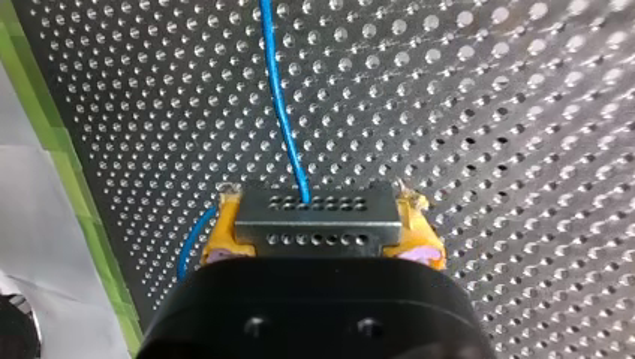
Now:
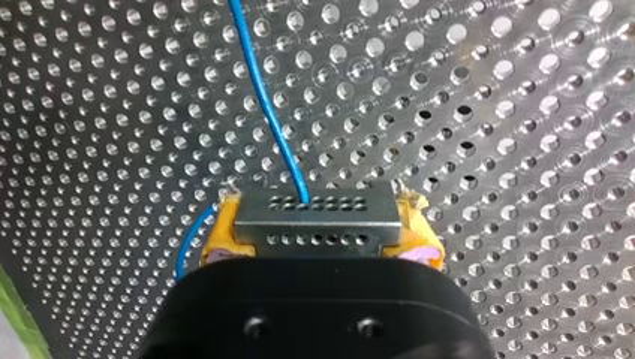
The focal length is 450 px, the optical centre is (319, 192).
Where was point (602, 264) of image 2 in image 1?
[605, 270]
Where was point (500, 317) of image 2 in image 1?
[518, 308]
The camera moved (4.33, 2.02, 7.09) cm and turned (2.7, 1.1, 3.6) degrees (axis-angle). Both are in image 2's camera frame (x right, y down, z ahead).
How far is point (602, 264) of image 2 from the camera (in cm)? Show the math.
Same point in image 1: (605, 270)
Lens distortion: small
Without the rotation = (605, 270) rotated by (-2.7, -1.1, -3.6) degrees = (600, 273)
Shift in y = 273 - 264 = 9 px, too small to triangulate
Depth ≈ 27.1 cm
